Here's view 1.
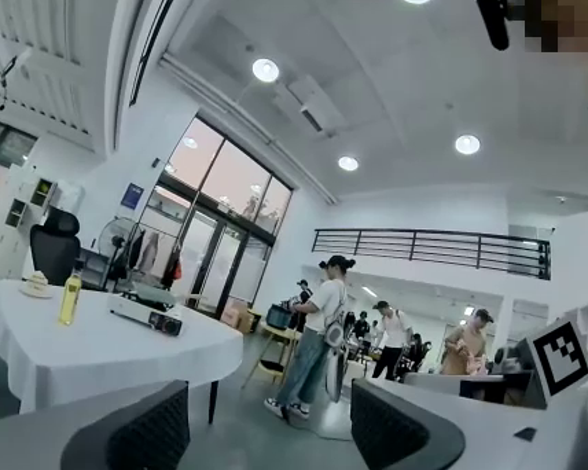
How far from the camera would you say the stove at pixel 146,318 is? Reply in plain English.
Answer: Roughly 0.66m.
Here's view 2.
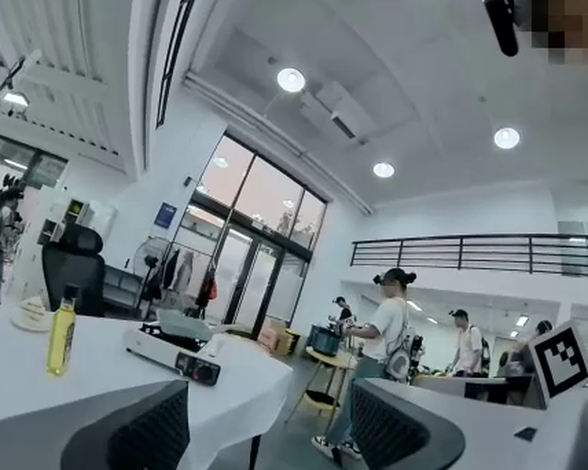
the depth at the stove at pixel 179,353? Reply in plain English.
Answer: Around 0.48m.
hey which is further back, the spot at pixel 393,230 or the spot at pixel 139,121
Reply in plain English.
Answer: That would be the spot at pixel 393,230.
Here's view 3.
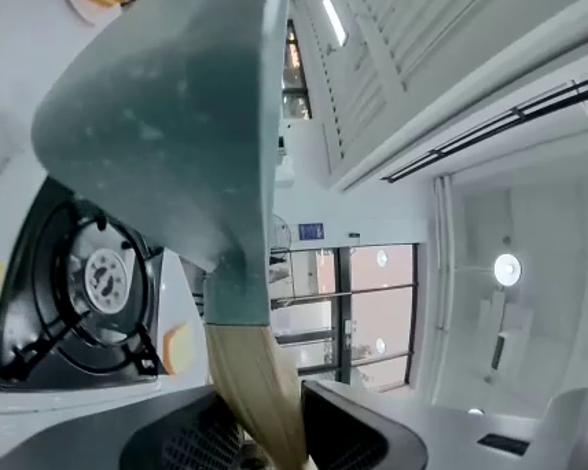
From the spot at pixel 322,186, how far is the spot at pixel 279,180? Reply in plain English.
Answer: About 0.85m.
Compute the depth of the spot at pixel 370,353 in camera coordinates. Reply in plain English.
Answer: Estimated at 4.10m.
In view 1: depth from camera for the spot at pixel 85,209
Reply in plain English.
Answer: Roughly 2.66m from the viewpoint.
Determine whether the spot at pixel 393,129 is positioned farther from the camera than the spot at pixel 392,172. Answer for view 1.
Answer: no
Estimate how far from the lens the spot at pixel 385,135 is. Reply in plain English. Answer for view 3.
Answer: It's about 2.14m away.
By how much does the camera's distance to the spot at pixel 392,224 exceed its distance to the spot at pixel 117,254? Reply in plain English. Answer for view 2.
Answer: That's about 3.05m.
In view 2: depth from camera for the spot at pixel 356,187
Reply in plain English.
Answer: I'd say 6.52m.
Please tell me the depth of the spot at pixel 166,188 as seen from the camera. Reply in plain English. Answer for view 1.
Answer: Roughly 4.02m.
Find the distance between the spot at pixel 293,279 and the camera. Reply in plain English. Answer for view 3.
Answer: The depth is 3.84m.
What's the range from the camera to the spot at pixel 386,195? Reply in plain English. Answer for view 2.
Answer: 6.37m.
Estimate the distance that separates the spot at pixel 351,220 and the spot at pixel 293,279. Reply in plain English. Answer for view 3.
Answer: Looks like 1.55m.
